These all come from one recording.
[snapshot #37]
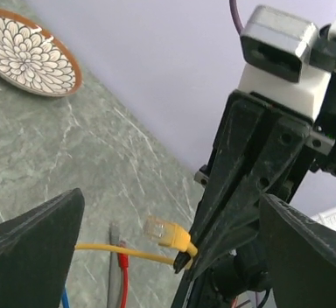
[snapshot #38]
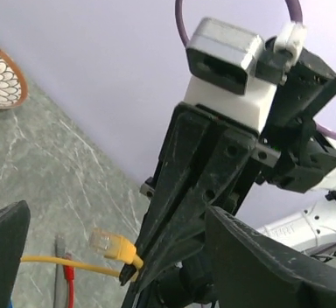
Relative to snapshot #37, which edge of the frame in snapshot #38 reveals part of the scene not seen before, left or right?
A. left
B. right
B. right
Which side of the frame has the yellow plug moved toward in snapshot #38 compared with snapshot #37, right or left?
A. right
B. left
B. left
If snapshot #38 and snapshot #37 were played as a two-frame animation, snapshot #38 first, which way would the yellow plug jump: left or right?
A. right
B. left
A. right
